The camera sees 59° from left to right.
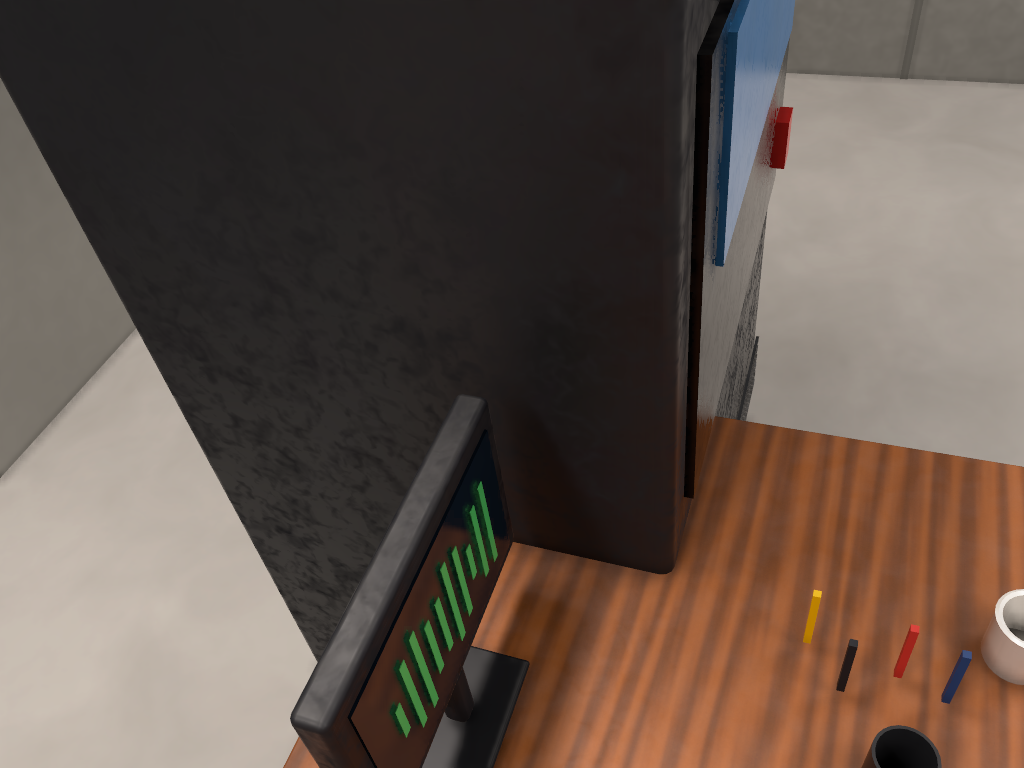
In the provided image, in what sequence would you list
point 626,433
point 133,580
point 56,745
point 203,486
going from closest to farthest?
1. point 626,433
2. point 56,745
3. point 133,580
4. point 203,486

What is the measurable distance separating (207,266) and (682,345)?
64.7 cm

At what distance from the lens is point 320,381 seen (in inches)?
52.63

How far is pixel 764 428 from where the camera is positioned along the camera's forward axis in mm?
1582

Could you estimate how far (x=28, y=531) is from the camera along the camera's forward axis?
260.3 centimetres

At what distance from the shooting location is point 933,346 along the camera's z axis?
8.886ft

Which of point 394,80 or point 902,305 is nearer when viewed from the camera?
point 394,80

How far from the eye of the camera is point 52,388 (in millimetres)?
2906

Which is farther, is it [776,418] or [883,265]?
[883,265]

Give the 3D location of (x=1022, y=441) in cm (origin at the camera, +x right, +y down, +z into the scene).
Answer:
(136.6, 15.4, 242.4)

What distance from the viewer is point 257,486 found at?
162.8cm

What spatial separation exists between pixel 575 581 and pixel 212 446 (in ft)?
2.21

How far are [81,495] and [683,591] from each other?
201.4 cm

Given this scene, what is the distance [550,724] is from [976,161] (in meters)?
2.97

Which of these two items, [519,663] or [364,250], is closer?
[364,250]

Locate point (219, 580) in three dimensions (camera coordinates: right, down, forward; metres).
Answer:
(-0.777, 0.522, 2.405)

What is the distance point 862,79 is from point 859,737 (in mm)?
3364

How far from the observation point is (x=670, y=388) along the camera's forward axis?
43.85 inches

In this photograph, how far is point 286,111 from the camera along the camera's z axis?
99.9cm

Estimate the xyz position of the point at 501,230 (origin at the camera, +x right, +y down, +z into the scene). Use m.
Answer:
(-0.012, -0.172, 1.018)

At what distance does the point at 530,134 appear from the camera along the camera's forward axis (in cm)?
91.6

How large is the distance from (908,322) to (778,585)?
5.648 ft

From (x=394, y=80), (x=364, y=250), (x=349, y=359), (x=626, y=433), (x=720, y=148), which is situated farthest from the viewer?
(x=349, y=359)
